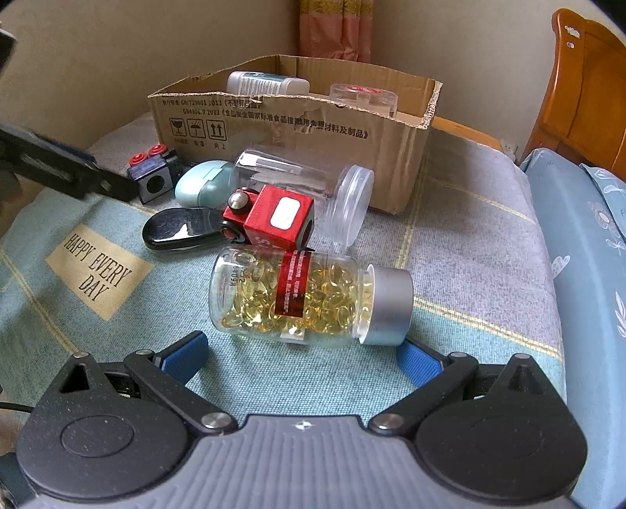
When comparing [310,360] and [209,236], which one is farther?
[209,236]

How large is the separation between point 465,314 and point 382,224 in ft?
0.296

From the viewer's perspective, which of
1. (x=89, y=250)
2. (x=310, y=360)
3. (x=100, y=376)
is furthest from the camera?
(x=89, y=250)

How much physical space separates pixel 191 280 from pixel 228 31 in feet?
2.225

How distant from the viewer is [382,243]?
201mm

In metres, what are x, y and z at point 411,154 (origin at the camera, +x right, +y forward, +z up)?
(0.069, 0.168, 0.073)

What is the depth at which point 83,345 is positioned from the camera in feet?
0.462

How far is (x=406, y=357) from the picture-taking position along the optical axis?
0.420 ft

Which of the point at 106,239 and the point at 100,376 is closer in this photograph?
the point at 100,376

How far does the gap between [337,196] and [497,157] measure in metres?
0.313

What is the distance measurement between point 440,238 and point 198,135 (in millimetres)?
222

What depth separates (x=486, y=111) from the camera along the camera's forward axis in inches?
34.56

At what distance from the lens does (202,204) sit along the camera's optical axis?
20.7 cm

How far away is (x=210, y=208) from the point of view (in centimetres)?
20.2

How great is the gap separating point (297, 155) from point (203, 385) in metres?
0.168

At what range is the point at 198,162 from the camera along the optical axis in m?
0.255

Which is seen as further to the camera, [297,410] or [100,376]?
[297,410]

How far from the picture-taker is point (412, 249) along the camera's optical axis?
19.8cm

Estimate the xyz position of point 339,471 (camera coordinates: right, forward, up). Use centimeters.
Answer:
(0.6, 4.2, -3.6)

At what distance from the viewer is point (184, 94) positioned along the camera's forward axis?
0.202 meters

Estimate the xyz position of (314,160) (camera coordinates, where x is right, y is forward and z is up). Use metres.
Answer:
(0.008, 0.203, 0.079)

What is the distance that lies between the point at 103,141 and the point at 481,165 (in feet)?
1.677

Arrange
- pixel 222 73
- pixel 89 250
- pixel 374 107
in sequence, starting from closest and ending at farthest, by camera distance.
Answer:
pixel 89 250 < pixel 374 107 < pixel 222 73
